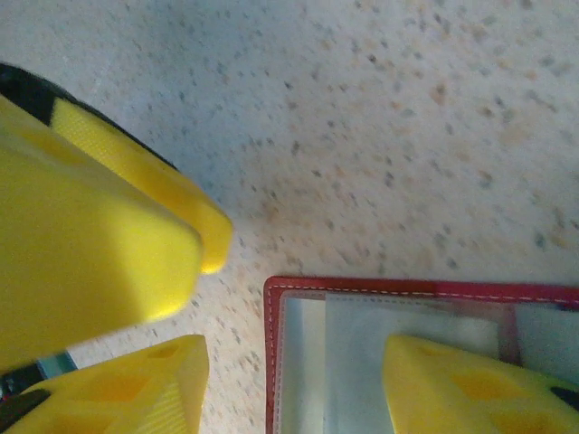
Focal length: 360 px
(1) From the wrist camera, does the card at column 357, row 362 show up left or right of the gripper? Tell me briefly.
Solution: Looks like right.
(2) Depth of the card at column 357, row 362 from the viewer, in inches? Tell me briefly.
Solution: Maybe 3.9 inches.
